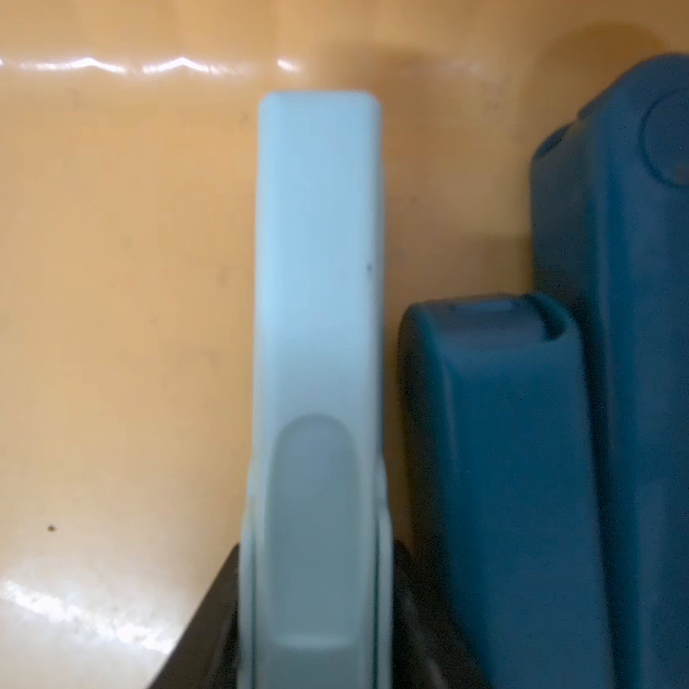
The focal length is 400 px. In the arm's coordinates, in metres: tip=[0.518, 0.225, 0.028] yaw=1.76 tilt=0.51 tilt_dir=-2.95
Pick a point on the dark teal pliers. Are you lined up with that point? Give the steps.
Dark teal pliers: pixel (654, 353)
Spot straight below the gripper: (323, 566)
Error right in the picture ~ 0.058 m
Error up in the picture ~ 0.048 m
Picture right, in the arm's axes = (cos(yaw), sin(yaw)) = (cos(1.76), sin(1.76)) = (-0.188, 0.982)
Picture up, in the arm's axes = (-sin(yaw), cos(yaw)) = (-0.982, -0.188)
Move = error right * picture right + error up * picture up = 0.058 * (-0.188, 0.982) + 0.048 * (-0.982, -0.188) = (-0.058, 0.048) m
Target = tip + move = (0.518, 0.225) + (-0.058, 0.048) = (0.460, 0.273) m
Length of the move = sqrt((-0.058)**2 + 0.048**2) = 0.075 m
Lined up (within 0.02 m)? 0.075 >= 0.02, so no
